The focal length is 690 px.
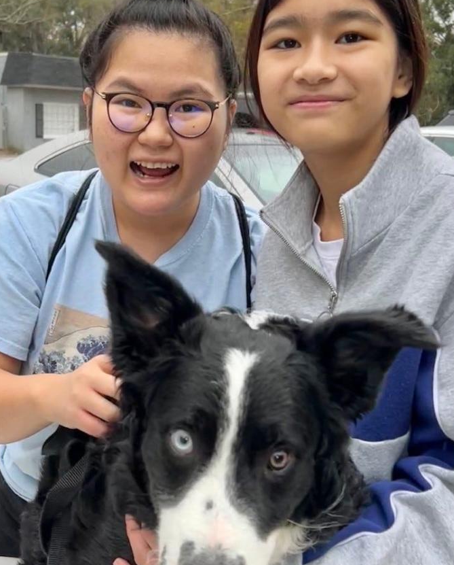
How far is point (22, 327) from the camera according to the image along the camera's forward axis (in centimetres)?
176

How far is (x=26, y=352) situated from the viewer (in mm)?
1809

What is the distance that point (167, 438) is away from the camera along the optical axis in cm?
134

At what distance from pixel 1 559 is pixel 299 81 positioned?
1.60 meters

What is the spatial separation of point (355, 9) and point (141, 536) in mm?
1192

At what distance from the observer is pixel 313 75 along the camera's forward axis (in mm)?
1471

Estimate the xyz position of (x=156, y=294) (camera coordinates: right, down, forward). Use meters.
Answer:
(-0.14, 0.02, 1.36)

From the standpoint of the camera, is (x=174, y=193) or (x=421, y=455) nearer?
(x=421, y=455)

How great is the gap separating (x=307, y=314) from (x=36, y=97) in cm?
3358

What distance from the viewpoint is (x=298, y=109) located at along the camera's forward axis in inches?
60.5

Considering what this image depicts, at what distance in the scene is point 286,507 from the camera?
1.34 metres

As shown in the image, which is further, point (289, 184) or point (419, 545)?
point (289, 184)

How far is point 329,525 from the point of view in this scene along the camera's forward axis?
141 centimetres

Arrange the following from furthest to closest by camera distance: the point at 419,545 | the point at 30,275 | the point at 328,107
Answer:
1. the point at 30,275
2. the point at 328,107
3. the point at 419,545

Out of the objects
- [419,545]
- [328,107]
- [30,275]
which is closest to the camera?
[419,545]

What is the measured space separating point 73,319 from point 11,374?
8.1 inches

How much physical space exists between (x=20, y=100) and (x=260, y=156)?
3078cm

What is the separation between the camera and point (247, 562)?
47.4 inches

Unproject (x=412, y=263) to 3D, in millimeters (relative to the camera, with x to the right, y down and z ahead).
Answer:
(371, -38, 1378)

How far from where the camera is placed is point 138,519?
1441mm

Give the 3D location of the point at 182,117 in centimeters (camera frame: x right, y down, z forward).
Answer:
(-11, -42, 178)

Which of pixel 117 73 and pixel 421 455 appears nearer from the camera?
pixel 421 455

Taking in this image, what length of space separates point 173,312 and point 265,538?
0.47 meters
